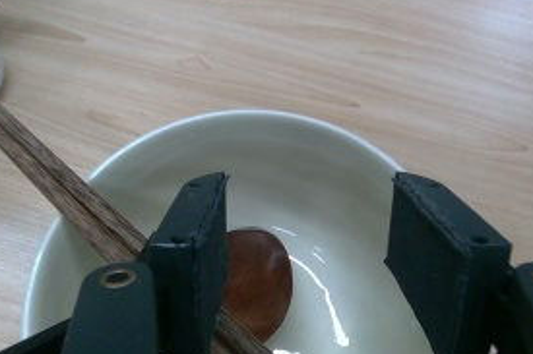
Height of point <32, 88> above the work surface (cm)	0.0
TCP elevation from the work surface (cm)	8.4
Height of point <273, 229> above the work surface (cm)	2.0
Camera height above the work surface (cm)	18.1
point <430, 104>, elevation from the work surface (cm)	0.0
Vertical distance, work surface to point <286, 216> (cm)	2.6
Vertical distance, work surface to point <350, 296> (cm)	1.6
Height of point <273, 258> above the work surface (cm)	2.5
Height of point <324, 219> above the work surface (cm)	3.3
